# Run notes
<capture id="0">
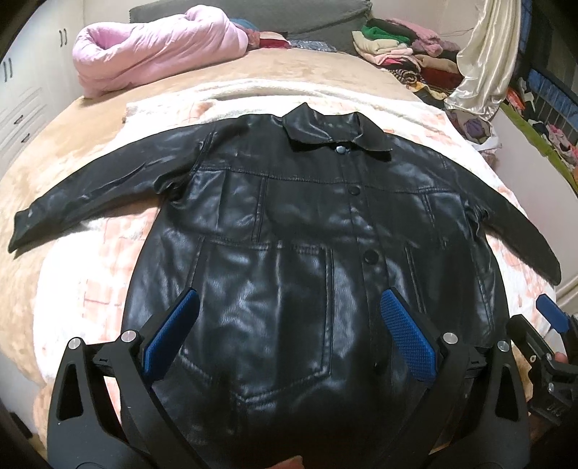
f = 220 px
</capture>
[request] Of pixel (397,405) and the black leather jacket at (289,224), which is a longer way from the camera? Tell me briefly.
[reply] The black leather jacket at (289,224).
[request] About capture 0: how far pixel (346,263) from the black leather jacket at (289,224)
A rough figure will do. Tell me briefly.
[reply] That's roughly 8 centimeters.
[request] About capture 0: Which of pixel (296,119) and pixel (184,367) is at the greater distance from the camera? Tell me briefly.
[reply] Pixel (296,119).
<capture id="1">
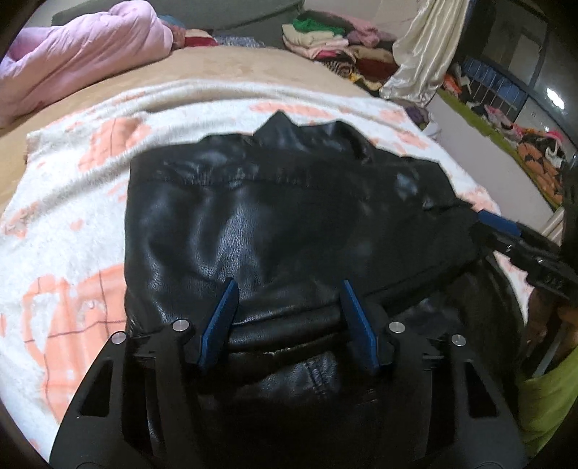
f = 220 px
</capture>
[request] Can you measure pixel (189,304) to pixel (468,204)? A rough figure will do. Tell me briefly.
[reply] Straight line: 35 centimeters.
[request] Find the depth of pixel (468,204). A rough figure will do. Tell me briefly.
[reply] Approximately 24 centimeters.
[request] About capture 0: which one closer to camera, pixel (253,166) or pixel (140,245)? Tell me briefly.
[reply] Pixel (140,245) is nearer the lens.
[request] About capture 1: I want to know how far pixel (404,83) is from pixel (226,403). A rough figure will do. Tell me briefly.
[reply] Close to 205 centimeters.
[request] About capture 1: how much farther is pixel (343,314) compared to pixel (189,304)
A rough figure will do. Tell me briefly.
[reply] I'd say 2 centimeters.
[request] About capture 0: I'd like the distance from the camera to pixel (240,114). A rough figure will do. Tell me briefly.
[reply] Estimated at 41 centimeters.
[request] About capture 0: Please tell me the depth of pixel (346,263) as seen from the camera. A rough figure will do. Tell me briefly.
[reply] The depth is 21 centimeters.
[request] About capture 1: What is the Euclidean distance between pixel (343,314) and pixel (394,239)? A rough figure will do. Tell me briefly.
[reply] Roughly 9 centimeters.
